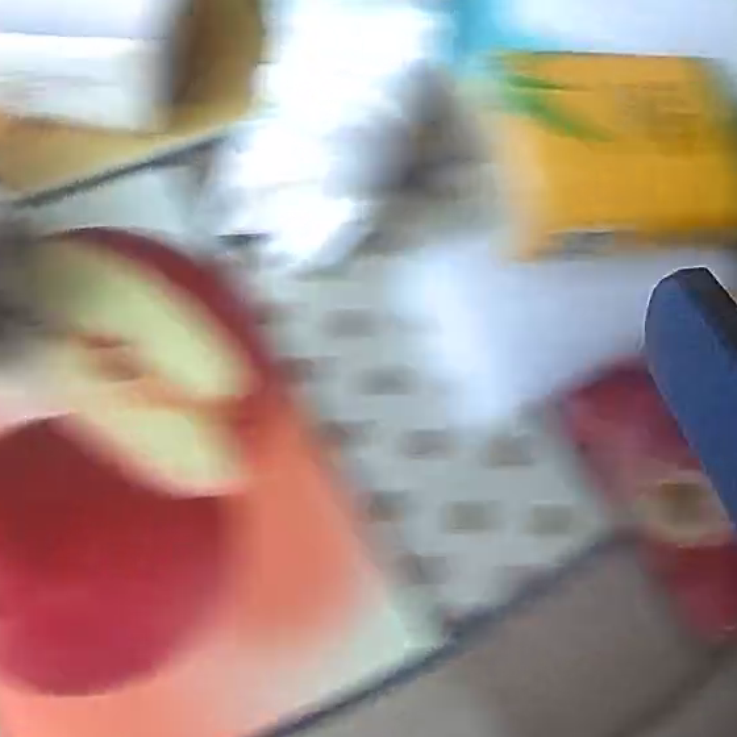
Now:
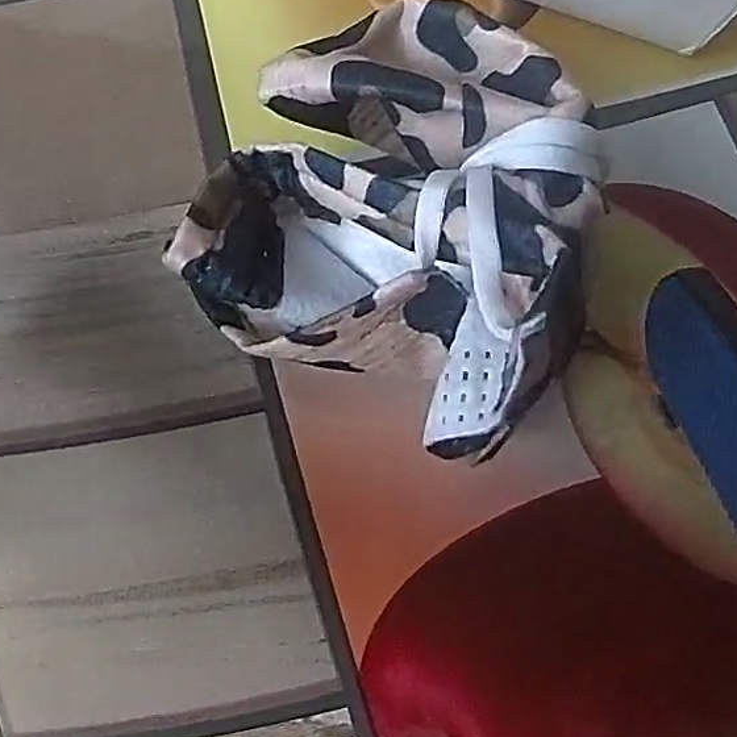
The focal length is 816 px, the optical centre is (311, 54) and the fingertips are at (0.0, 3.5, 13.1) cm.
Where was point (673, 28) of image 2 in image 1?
[126, 117]
